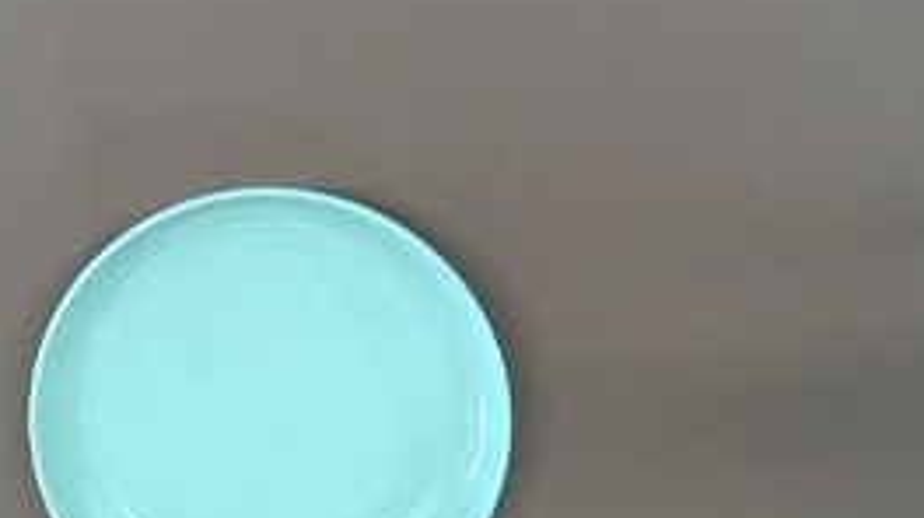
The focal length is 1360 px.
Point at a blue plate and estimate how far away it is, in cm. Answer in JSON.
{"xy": [271, 379], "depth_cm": 57.2}
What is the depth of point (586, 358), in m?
0.575
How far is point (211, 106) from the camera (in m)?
0.561
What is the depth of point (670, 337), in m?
0.574
